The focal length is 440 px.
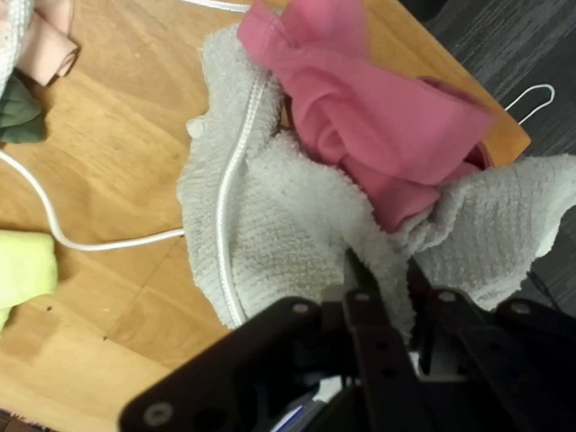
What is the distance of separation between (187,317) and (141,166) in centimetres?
17.5

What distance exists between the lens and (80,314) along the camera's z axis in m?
0.47

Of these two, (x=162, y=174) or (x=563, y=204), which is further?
(x=162, y=174)

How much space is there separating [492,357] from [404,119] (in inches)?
3.82

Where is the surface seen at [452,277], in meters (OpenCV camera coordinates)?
(0.062, 0.023, 0.164)

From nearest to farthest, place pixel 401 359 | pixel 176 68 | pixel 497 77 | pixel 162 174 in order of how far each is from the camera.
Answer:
pixel 401 359
pixel 176 68
pixel 162 174
pixel 497 77

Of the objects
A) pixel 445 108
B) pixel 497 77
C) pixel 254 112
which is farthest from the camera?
pixel 497 77

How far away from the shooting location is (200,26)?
14.99 inches

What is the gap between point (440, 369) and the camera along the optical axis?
121 mm

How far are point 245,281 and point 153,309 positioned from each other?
1.108ft

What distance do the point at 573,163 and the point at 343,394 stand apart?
0.14m

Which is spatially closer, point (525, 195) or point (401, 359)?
point (401, 359)

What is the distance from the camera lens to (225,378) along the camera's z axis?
93 mm

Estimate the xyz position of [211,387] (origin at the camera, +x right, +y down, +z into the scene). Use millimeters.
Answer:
(-16, 35, 90)

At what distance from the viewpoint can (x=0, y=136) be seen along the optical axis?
1.247 ft

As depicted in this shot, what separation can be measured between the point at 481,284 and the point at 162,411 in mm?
125

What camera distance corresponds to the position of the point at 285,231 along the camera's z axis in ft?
0.58

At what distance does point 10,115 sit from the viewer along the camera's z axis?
14.44 inches

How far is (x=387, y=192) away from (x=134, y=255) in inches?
13.89

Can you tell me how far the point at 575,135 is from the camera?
138.0 centimetres

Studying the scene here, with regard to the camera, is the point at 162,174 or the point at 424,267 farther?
the point at 162,174

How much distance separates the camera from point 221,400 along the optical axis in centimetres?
8.9

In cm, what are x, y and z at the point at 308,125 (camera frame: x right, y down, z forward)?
(0.8, -3.7, 17.7)
